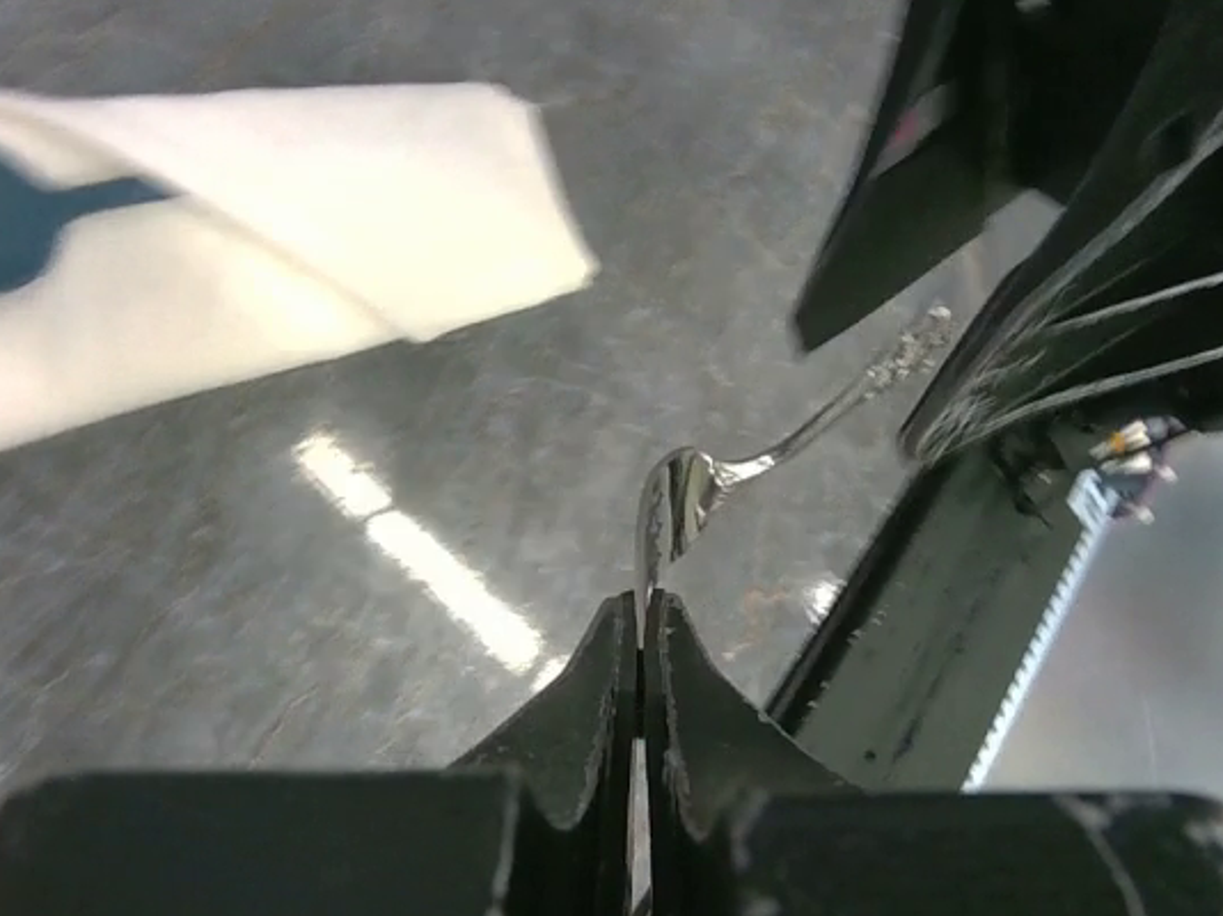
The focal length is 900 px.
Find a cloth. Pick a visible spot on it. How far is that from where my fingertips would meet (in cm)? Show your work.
Where the fingertips would meet: pixel (642, 613), depth ~ 14.9 cm
Cloth: pixel (346, 220), depth ~ 28.0 cm
Ahead = object depth - fingertip depth = 28.0 - 14.9 = 13.1 cm
Right of the fingertips ~ -9.4 cm
Down from the fingertips ~ -10.6 cm
Straight-line distance = sqrt(ahead**2 + right**2 + down**2) = sqrt(13.1**2 + (-9.4)**2 + (-10.6)**2) = 19.3 cm
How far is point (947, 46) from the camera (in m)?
0.206
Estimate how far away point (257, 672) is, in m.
0.287
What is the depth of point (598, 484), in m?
0.364
